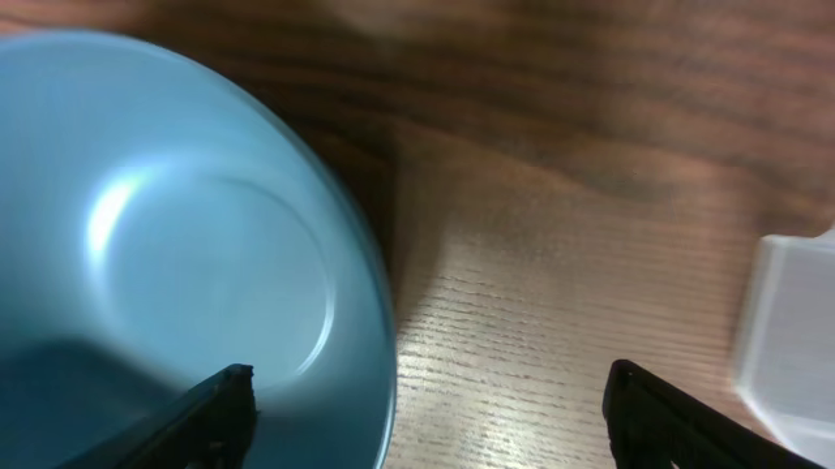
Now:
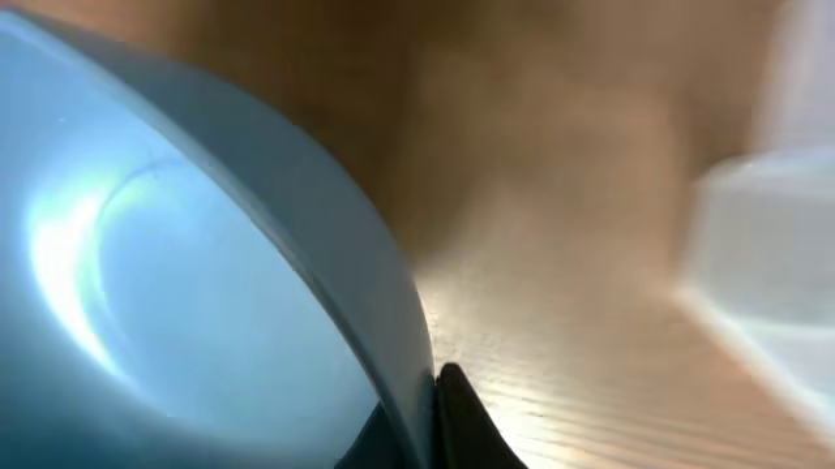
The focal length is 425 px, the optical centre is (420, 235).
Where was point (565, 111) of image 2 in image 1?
[589, 153]
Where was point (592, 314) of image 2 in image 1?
hidden
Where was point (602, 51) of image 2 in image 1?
[638, 75]
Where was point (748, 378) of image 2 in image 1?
out of view
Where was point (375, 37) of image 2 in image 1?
[338, 55]
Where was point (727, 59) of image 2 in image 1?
[810, 85]
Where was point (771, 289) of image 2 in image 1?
out of view
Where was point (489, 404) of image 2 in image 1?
out of view
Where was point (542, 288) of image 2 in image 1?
[556, 379]
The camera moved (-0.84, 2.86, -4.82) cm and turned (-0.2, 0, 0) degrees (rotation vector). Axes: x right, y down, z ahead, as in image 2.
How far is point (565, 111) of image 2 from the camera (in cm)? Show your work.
Same point in image 1: (589, 153)
Lens distortion: small
Corrected for the turn = (589, 153) rotated by (0.2, 0, 0) degrees = (589, 151)
Shift in y = 151 - 111 = 40 px
Pixels from centre = 151 - 235 = -84 px
Depth = (focal length × move down - pixels from centre × move ahead) / shift = (425 × 2.86 - (-84) × (-4.82)) / 40 = (1215.5 - 404.88) / 40 = 810.62 / 40 = 20.3 cm
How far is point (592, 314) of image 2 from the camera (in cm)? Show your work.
Same point in image 1: hidden, so can't triangulate
Estimated depth ≈ 21.1 cm
